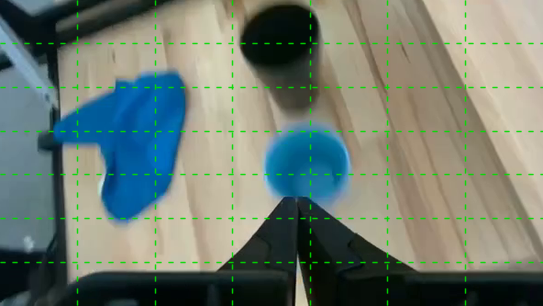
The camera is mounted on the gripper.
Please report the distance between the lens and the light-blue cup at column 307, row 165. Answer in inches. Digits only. 14.1
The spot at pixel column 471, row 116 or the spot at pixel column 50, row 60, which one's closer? spot at pixel column 471, row 116
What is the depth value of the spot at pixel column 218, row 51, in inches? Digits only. 17.8
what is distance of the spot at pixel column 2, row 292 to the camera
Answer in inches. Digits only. 15.6
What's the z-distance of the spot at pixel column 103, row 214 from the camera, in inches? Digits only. 16.8
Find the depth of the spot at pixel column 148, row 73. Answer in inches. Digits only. 18.5
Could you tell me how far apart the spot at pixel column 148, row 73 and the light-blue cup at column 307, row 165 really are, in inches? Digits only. 11.7
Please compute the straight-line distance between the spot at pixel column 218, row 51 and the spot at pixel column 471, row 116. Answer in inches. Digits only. 13.7
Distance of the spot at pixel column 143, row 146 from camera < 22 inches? Yep.
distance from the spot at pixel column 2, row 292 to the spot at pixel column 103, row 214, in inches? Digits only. 6.3
